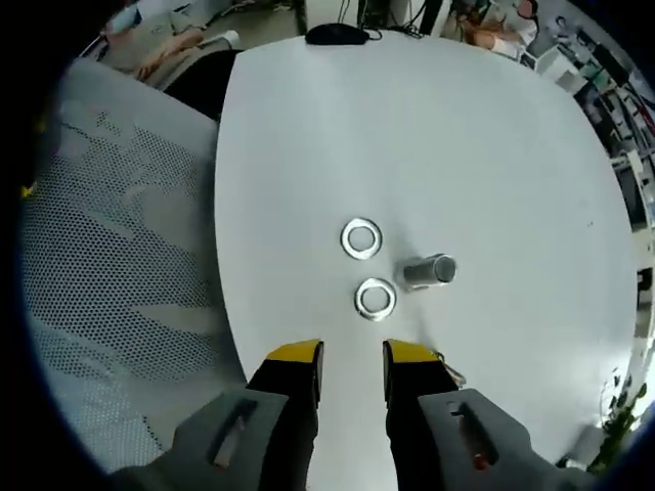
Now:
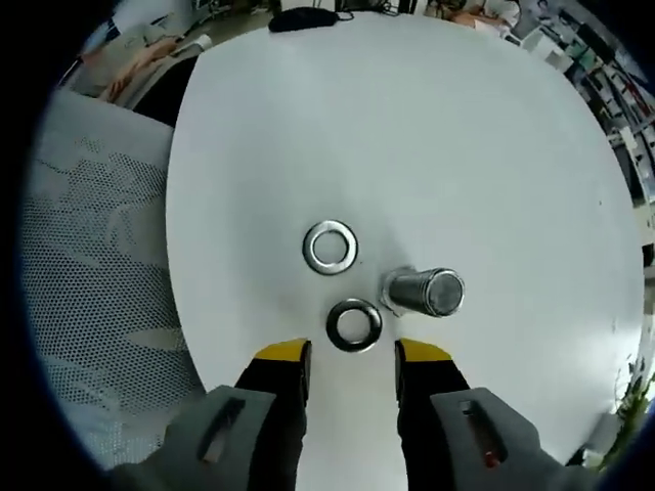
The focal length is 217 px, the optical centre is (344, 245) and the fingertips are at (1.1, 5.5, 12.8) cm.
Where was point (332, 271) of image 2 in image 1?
[361, 257]
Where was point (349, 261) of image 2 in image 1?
[374, 250]
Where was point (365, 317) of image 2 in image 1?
[384, 293]
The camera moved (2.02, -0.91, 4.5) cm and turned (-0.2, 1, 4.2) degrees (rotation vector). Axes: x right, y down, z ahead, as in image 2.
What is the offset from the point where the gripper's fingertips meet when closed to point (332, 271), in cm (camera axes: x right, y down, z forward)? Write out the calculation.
Same point in image 1: (361, 257)
Lens distortion: small
With the camera's turn undone = (361, 257) rotated by (0.2, -1, -4.2) degrees = (358, 255)
Parallax in x = 358 − 332 = 26 px
Pixels from centre = 358 − 344 = 14 px
Depth = (focal length × move right − pixels from centre × move ahead) ÷ parallax = (217 × 2.02 − 14 × 4.5) ÷ 26 = (438.34 − 63) ÷ 26 = 375.34 ÷ 26 = 14.4 cm
Right of the camera = (x − centre x) × depth ÷ focal length = (332 − 344) × 14.4 ÷ 217 = -0.8 cm
Down from the camera = (y − centre y) × depth ÷ focal length = (271 − 245) × 14.4 ÷ 217 = 1.7 cm
Offset = (right, down, depth) − fingertips = (-0.8, 1.7, 14.4) − (1.1, 5.5, 12.8) = (-1.9, -3.8, 1.6) cm
Between the fingers? no
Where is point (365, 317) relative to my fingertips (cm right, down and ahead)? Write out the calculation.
Same point in image 1: (384, 293)
Lens distortion: too large to triangulate
Depth by eye ≈ 13.7 cm
Right of the camera ≈ 1.4 cm
Down from the camera ≈ 4.8 cm
Offset = (right, down, depth) − fingertips = (1.4, 4.8, 13.7) − (1.1, 5.5, 12.8) = (0.3, -0.7, 0.9) cm
Between the fingers? maybe
